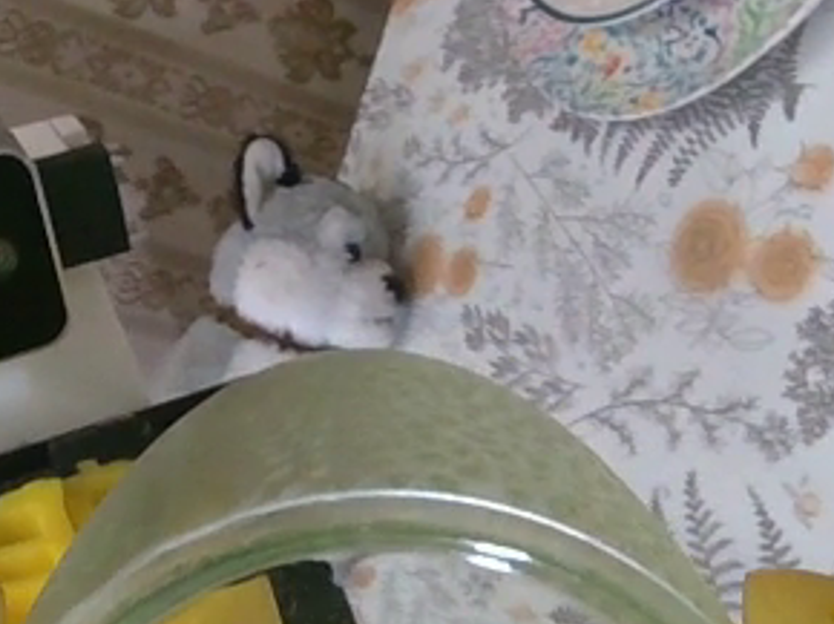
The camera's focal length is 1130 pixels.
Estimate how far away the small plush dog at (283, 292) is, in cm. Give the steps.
True size: about 11.2 cm
Opposite edges: (213, 267), (397, 333)
Apparent size = sqrt((397 - 213)^2 + (333 - 267)^2) = 195 px
Distance from the camera = focal length * true size / apparent size = 1130 * 11.2 / 195 = 64.9 cm
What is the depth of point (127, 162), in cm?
79.8
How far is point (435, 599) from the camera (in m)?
0.557
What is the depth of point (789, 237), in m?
0.432
